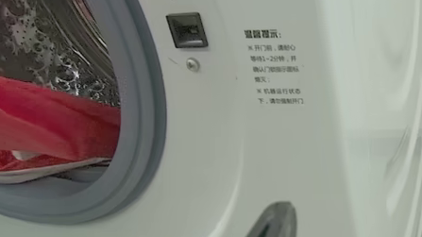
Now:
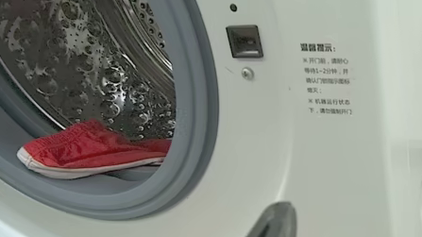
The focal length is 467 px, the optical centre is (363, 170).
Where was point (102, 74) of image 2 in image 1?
[54, 72]
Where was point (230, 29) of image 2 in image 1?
[171, 18]
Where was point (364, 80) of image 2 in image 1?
[314, 67]
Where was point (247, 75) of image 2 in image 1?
[193, 66]
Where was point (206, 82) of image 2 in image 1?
[149, 75]
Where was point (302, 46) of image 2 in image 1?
[246, 33]
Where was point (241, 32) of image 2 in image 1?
[182, 20]
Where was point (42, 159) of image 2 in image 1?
out of view
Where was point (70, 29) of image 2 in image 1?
[16, 26]
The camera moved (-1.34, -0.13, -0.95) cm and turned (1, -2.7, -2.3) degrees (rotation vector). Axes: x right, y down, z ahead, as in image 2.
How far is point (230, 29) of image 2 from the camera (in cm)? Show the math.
Match in image 1: (171, 18)
Lens distortion: small
Corrected for the turn = (171, 18) rotated by (-1, 2.7, 2.3) degrees = (203, 23)
Parallax in x = 203 − 230 = -27 px
Pixels from centre = 203 − 363 = -160 px
Depth = (focal length × move right − pixels from centre × move ahead) / parallax = (467 × (-1.34) − (-160) × (-0.95)) / (-27) = (-625.78 − 152) / (-27) = -777.78 / (-27) = 28.8 cm
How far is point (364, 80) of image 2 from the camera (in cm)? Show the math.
Match in image 1: (314, 67)
Lens distortion: small
Corrected for the turn = (314, 67) rotated by (-1, 2.7, 2.3) degrees = (340, 74)
Parallax in x = 340 − 364 = -24 px
Pixels from centre = 340 − 363 = -23 px
Depth = (focal length × move right − pixels from centre × move ahead) / parallax = (467 × (-1.34) − (-23) × (-0.95)) / (-24) = (-625.78 − 21.85) / (-24) = -647.63 / (-24) = 27.0 cm
